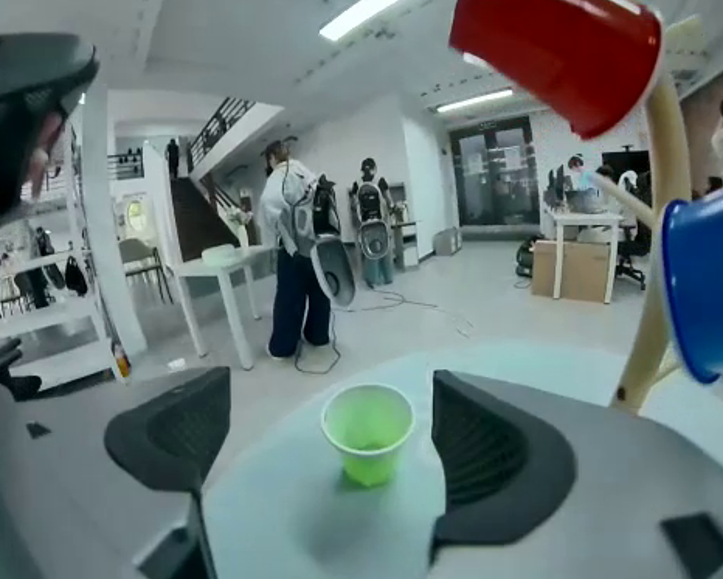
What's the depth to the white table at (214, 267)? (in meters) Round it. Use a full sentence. From the viewpoint of this photo, the white table at (214, 267) is 1.27 m away.
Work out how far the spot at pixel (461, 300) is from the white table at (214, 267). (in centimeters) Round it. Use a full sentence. Measured in 3D, the distance from the spot at pixel (461, 300) to the white table at (214, 267) is 220 cm.
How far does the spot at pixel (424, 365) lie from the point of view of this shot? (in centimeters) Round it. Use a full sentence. The camera sees the spot at pixel (424, 365) at a depth of 35 cm.
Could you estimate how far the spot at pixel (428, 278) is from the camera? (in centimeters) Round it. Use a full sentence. The camera sees the spot at pixel (428, 278) at a depth of 309 cm.
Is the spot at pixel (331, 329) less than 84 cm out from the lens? no
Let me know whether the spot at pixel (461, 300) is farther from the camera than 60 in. yes
